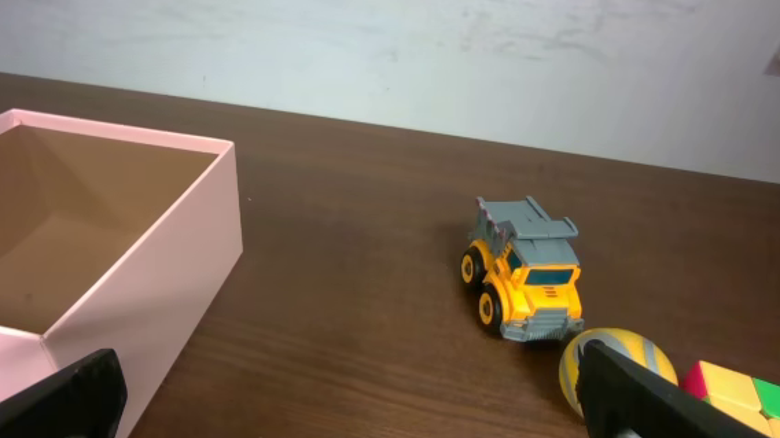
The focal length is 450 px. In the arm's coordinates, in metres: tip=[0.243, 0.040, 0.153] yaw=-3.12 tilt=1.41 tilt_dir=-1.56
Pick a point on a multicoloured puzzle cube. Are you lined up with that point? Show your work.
Multicoloured puzzle cube: pixel (747, 397)
Spot straight below the gripper: below the picture
Offset right in the picture ≈ 0.218 m
Offset up in the picture ≈ 0.078 m
Picture right, in the arm's axes = (cos(yaw), sin(yaw)) = (cos(-3.12), sin(-3.12)) = (-1.000, -0.022)
Picture up, in the arm's axes = (-sin(yaw), cos(yaw)) = (0.022, -1.000)
Move = offset right * picture right + offset up * picture up = 0.218 * (-1.000, -0.022) + 0.078 * (0.022, -1.000) = (-0.216, -0.083) m
New position = tip + move = (0.243, 0.040) + (-0.216, -0.083) = (0.027, -0.043) m
Length of the move = sqrt((-0.216)^2 + (-0.083)^2) = 0.231 m
Lined up (within 0.02 m)? 0.231 >= 0.02, so no
